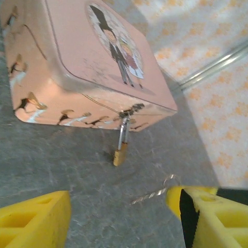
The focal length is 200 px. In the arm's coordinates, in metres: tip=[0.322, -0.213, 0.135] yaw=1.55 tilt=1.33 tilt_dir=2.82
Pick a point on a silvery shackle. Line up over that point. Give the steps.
Silvery shackle: at (123, 131)
Going straight down, the gripper lands at: (3, 241)
Error right in the image ≈ 0.089 m
Error up in the image ≈ 0.142 m
Image right, in the arm's axes = (cos(yaw), sin(yaw)) = (cos(1.55), sin(1.55)) = (0.021, 1.000)
Image up, in the arm's axes = (-sin(yaw), cos(yaw)) = (-1.000, 0.021)
Move = error right × image right + error up × image up = 0.089 × (0.021, 1.000) + 0.142 × (-1.000, 0.021) = (-0.140, 0.092) m
Goal = tip + move = (0.322, -0.213) + (-0.140, 0.092) = (0.182, -0.121) m
Distance to move = √((-0.140)² + 0.092²) = 0.168 m
Already lined up (within 0.02 m)? 0.168 ≥ 0.02, so no
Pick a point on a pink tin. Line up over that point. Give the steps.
Pink tin: at (94, 57)
Going straight down, the gripper lands at: (3, 241)
Error right in the image ≈ -0.009 m (measured in the arm's xy plane; from this camera angle, the point appears right of the landing spot)
Error up in the image ≈ 0.155 m
Image right, in the arm's axes = (cos(yaw), sin(yaw)) = (cos(1.55), sin(1.55)) = (0.021, 1.000)
Image up, in the arm's axes = (-sin(yaw), cos(yaw)) = (-1.000, 0.021)
Move = error right × image right + error up × image up = -0.009 × (0.021, 1.000) + 0.155 × (-1.000, 0.021) = (-0.155, -0.006) m
Goal = tip + move = (0.322, -0.213) + (-0.155, -0.006) = (0.167, -0.219) m
Distance to move = √((-0.155)² + (-0.006)²) = 0.155 m
Already lined up (within 0.02 m)? 0.155 ≥ 0.02, so no
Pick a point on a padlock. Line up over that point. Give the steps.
Padlock: at (120, 155)
Going straight down, the gripper lands at: (3, 241)
Error right in the image ≈ 0.106 m
Error up in the image ≈ 0.121 m
Image right, in the arm's axes = (cos(yaw), sin(yaw)) = (cos(1.55), sin(1.55)) = (0.021, 1.000)
Image up, in the arm's axes = (-sin(yaw), cos(yaw)) = (-1.000, 0.021)
Move = error right × image right + error up × image up = 0.106 × (0.021, 1.000) + 0.121 × (-1.000, 0.021) = (-0.119, 0.109) m
Goal = tip + move = (0.322, -0.213) + (-0.119, 0.109) = (0.203, -0.104) m
Distance to move = √((-0.119)² + 0.109²) = 0.161 m
Already lined up (within 0.02 m)? 0.161 ≥ 0.02, so no
